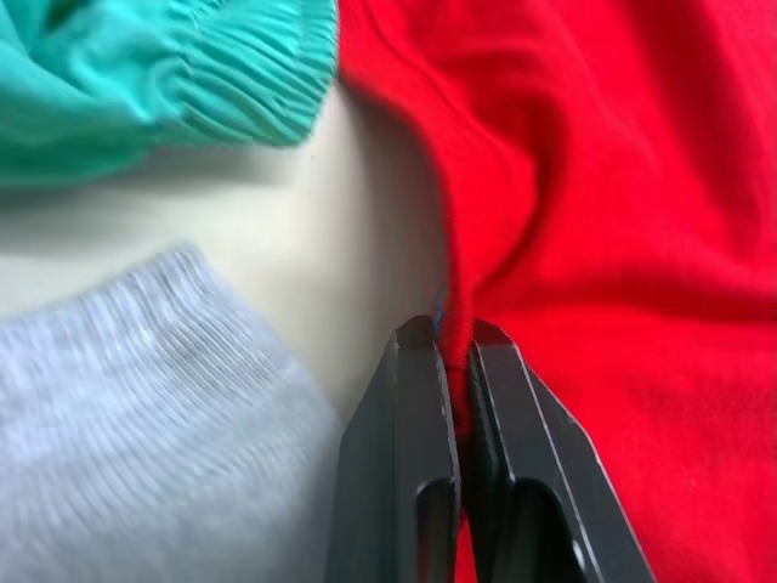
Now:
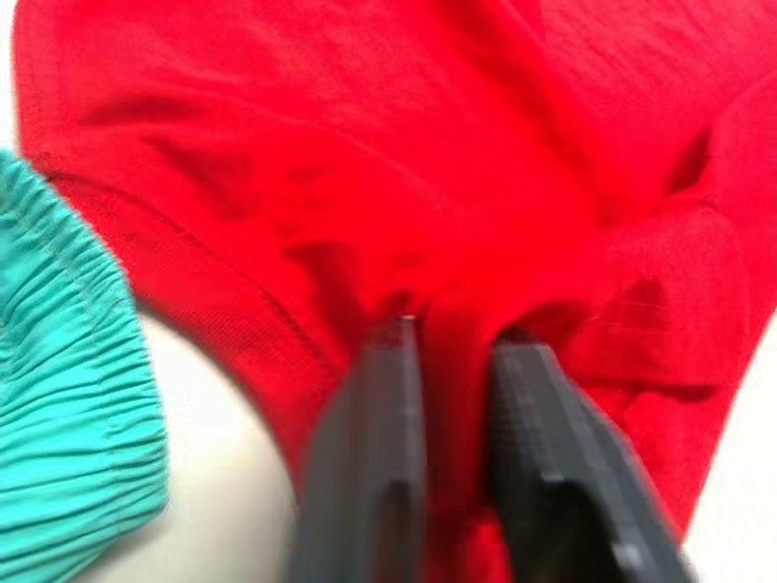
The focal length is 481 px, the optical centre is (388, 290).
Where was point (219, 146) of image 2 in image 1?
out of view
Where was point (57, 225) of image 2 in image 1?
out of view
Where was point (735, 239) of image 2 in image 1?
out of view
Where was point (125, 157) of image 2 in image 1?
out of view
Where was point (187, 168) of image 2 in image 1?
out of view
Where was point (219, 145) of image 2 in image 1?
out of view
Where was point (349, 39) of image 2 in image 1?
out of view
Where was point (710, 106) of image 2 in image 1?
out of view
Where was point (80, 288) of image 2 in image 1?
out of view
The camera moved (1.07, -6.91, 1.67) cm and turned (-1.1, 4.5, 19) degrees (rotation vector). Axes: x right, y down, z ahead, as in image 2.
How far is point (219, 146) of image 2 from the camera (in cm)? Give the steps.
Same point in image 1: out of view, so can't triangulate
Estimated depth ≈ 10.6 cm
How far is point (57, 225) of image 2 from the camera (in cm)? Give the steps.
Same point in image 1: out of view, so can't triangulate
Estimated depth ≈ 8.4 cm
